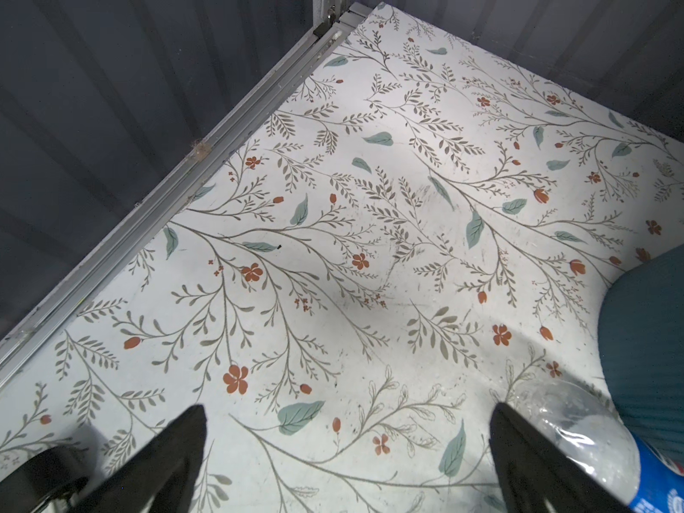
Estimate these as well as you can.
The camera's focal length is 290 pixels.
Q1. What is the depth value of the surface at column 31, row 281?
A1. That's 24.9 cm.

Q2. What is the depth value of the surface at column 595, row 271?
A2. That's 26.3 cm.

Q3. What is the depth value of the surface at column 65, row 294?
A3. That's 26.6 cm.

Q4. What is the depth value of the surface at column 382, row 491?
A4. That's 18.7 cm.

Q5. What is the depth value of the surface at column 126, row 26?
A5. That's 22.3 cm.

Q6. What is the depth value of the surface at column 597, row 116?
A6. That's 34.9 cm.

